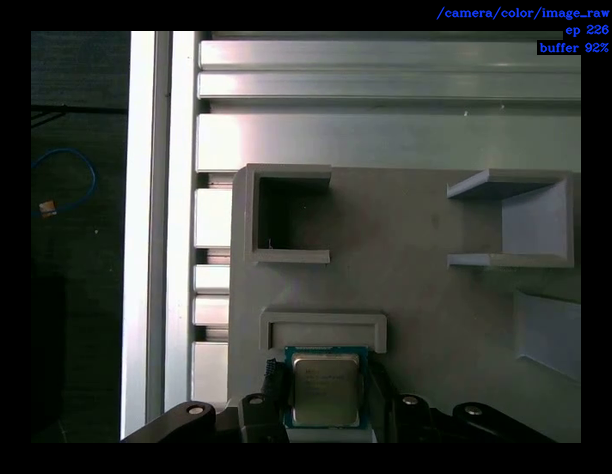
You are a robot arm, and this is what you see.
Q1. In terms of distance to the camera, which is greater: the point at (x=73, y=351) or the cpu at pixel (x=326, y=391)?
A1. the point at (x=73, y=351)

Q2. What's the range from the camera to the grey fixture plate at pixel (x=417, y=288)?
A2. 16.8 centimetres

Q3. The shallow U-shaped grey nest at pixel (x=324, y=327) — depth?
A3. 15.8 centimetres

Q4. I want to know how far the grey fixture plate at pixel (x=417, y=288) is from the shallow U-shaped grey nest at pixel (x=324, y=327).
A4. 5.0 centimetres

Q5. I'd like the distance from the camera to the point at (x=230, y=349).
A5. 16.7 centimetres

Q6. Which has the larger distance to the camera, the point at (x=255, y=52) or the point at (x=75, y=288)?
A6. the point at (x=75, y=288)

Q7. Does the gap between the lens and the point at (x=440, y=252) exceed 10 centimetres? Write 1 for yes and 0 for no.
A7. 1

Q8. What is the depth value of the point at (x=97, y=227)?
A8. 103.7 centimetres

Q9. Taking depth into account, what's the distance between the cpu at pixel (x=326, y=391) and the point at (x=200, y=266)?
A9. 8.7 centimetres

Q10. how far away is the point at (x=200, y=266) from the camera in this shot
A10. 17.7 centimetres

